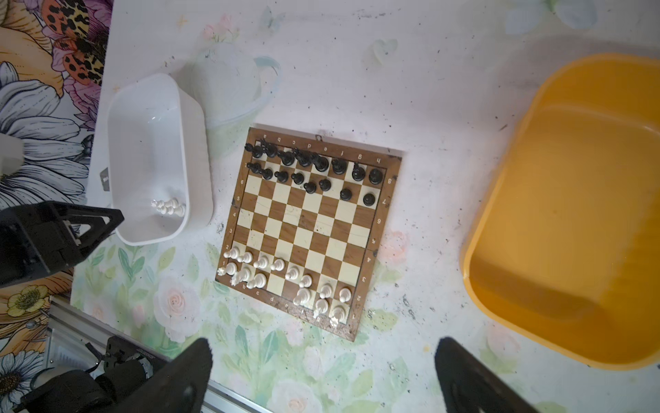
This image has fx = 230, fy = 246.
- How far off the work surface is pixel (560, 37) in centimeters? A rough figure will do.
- 0 centimetres
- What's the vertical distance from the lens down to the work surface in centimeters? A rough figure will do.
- 33 centimetres
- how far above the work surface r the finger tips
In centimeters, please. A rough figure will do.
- 24 centimetres
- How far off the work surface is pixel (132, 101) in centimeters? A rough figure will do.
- 5 centimetres
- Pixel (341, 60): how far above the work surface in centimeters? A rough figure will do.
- 0 centimetres
